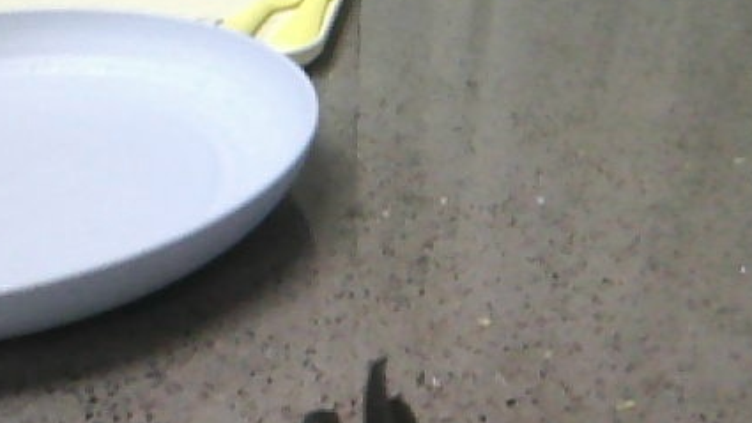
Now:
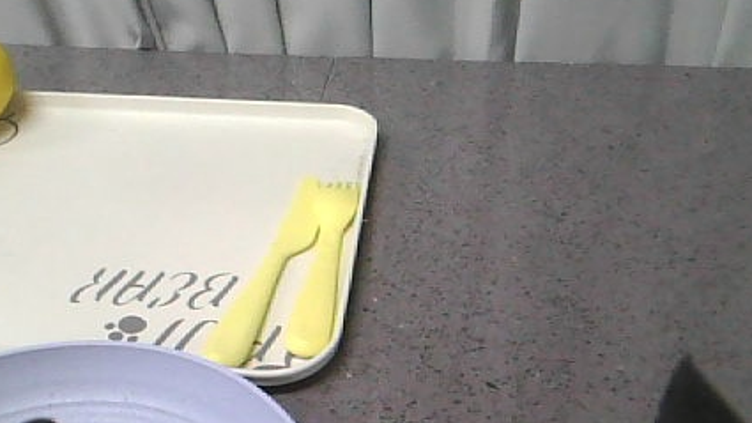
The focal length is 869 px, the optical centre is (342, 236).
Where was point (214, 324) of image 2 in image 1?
hidden
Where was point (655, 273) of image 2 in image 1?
[632, 30]
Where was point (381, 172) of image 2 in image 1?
out of view
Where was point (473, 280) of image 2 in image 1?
[455, 32]
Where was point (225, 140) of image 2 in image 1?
out of view
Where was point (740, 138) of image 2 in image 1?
out of view
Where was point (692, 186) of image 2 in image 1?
out of view
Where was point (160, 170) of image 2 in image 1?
out of view
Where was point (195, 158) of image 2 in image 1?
out of view
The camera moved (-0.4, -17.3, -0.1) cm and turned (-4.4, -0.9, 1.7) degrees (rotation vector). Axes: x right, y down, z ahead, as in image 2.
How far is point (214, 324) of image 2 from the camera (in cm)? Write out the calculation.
Same point in image 1: hidden, so can't triangulate
Estimated depth ≈ 43.6 cm
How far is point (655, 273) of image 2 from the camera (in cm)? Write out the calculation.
Same point in image 1: (632, 30)
Lens distortion: small
Corrected for the turn = (632, 30) rotated by (4.4, 0.9, -1.7) degrees = (646, -52)
Shift in y = -52 - 273 = -325 px
Pixels from centre = -52 - 236 = -288 px
Depth = (focal length × move down - pixels from centre × move ahead) / shift = (869 × (-17.3) - (-288) × (-0.1)) / (-325) = (-15033.7 - 28.8) / (-325) = -15062.5 / (-325) = 46.3 cm
